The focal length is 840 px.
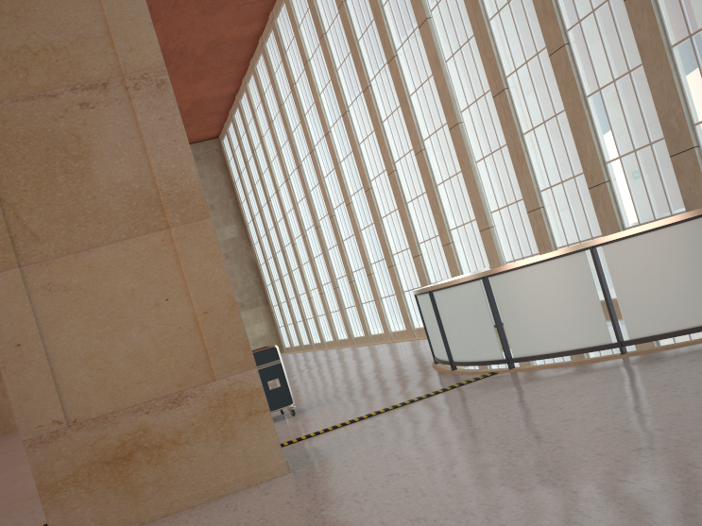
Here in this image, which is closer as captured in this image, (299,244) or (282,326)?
(299,244)

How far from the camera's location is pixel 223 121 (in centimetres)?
6186

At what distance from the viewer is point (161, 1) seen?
38253 millimetres

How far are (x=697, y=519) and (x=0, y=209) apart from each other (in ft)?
28.3

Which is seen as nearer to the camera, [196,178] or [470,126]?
[196,178]

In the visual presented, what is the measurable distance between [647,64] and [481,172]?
9.04 m

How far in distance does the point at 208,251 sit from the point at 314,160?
1294 inches

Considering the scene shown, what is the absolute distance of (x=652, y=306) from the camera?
11948 millimetres

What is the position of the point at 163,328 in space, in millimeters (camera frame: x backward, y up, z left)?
(-10708, -840, 2410)

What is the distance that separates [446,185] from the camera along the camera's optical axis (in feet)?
97.3

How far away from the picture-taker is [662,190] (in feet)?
62.4

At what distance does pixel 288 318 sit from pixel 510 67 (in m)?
39.4

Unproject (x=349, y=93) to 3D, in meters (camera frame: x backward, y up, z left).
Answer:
(-36.28, 7.24, 0.09)

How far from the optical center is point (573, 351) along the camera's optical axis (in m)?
13.0

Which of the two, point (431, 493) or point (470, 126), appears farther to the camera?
point (470, 126)

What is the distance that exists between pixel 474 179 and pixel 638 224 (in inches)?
306

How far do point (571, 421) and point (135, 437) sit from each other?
17.5 feet

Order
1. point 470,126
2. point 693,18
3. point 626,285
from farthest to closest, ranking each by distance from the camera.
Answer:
point 470,126 → point 693,18 → point 626,285

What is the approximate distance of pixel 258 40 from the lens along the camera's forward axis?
47118 mm

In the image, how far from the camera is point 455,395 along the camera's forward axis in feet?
43.9

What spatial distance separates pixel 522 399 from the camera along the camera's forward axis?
1115cm

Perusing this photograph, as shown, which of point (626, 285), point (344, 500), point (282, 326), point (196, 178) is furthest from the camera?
point (282, 326)

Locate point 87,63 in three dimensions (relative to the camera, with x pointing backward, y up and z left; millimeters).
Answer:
(-10883, 2553, 3387)
